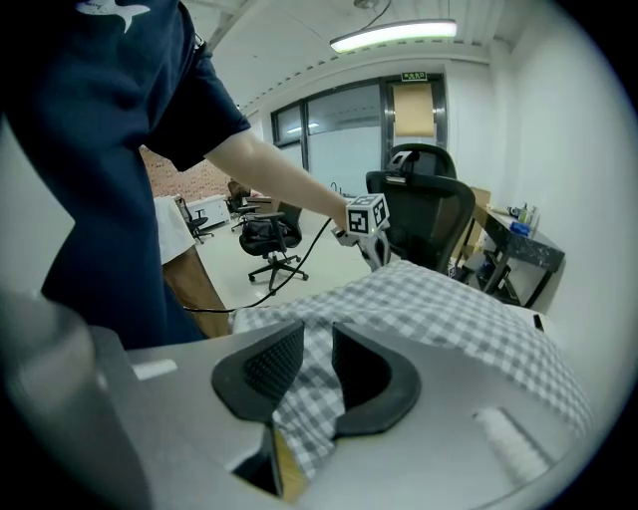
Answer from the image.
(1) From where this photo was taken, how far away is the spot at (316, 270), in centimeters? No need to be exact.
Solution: 175
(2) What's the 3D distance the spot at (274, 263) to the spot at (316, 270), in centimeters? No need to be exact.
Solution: 49
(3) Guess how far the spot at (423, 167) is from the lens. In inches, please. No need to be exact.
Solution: 18
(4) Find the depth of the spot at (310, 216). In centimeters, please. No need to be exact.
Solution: 251
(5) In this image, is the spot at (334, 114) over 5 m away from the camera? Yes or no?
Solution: no
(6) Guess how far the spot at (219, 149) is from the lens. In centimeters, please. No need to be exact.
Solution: 21
